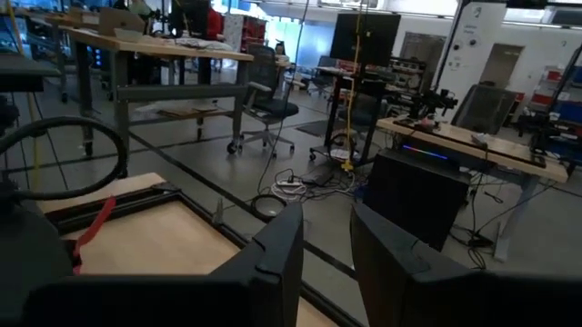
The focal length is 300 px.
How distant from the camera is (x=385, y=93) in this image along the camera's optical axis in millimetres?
2910

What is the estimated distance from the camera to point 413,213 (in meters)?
2.059

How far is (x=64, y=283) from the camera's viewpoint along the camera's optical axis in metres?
0.036

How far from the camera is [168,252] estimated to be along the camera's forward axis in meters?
0.631

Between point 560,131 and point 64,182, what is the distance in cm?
385.5

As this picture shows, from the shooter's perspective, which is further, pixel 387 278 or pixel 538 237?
pixel 538 237

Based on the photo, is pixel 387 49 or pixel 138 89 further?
pixel 387 49

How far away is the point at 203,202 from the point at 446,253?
182.5 centimetres

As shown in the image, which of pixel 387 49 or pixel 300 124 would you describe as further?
pixel 300 124

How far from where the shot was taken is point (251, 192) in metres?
2.529

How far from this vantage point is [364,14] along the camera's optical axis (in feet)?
8.268

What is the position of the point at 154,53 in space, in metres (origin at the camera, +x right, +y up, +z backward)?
(-1.038, 0.835, -2.189)

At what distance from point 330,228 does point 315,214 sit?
0.625ft

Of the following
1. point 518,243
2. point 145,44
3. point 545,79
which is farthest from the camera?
point 545,79

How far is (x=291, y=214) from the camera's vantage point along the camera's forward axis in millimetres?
94

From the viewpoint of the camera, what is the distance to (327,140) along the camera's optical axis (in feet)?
11.209

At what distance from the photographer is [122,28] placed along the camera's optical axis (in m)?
2.273

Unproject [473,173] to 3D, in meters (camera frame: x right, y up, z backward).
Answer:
(1.433, -0.063, -2.343)

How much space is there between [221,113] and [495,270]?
275.7 centimetres

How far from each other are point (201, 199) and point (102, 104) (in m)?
1.923

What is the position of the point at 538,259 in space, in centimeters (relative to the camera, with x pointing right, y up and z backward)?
(187.8, -72.2, -224.3)

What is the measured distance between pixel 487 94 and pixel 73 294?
392.9 cm

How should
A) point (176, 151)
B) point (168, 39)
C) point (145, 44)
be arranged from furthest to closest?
point (176, 151), point (168, 39), point (145, 44)
